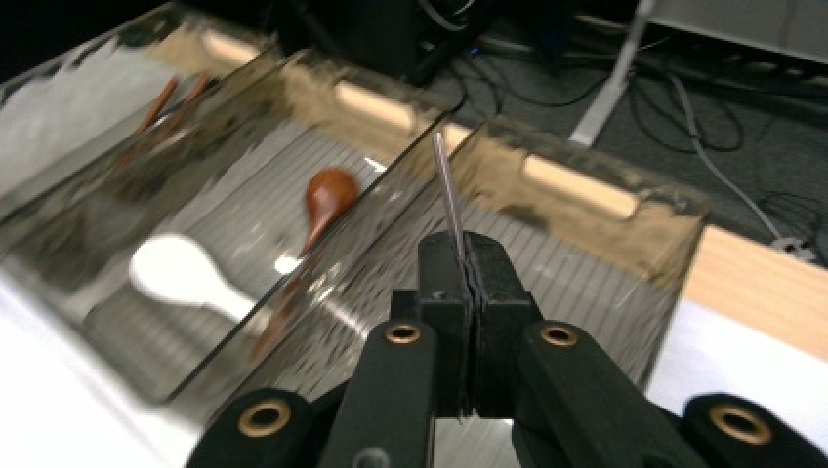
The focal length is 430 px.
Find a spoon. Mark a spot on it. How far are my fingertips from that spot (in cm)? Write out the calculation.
Where the fingertips would meet: pixel (447, 259), depth ≈ 11.2 cm
Spoon: pixel (176, 277), depth ≈ 30.2 cm
Forward = object depth - fingertip depth = 30.2 - 11.2 = 19.0 cm
Right of the fingertips ≈ -17.8 cm
Down from the fingertips ≈ 2.5 cm
Straight-line distance = √(forward² + right² + down²) = √(19.0² + (-17.8)² + 2.5²) = 26.2 cm
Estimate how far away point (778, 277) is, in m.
0.297
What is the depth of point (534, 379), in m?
0.064
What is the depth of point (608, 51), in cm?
162.5
